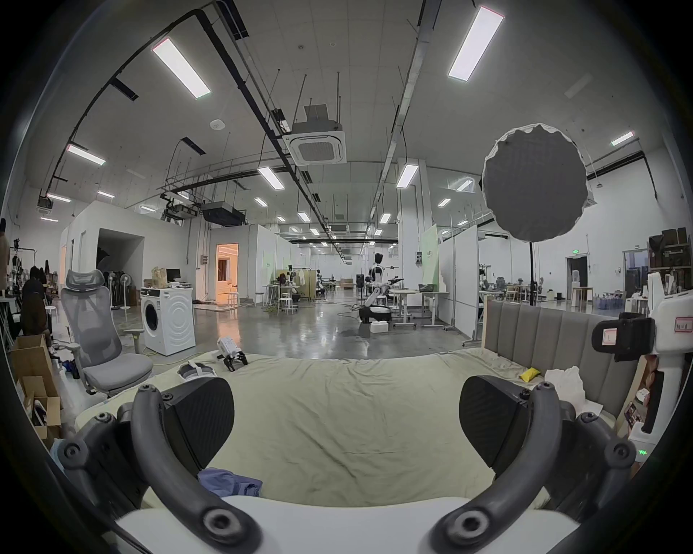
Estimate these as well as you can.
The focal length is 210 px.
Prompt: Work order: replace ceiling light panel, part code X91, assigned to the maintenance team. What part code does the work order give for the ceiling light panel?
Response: The part code given is X91.

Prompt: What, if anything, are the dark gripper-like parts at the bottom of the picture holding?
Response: They are not holding anything.

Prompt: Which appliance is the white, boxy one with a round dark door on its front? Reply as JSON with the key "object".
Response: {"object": "washing machine"}

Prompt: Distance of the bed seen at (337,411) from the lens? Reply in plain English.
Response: 0.68 metres, roughly.

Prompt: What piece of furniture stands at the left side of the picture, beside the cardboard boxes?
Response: It is a grey office chair with a headrest.

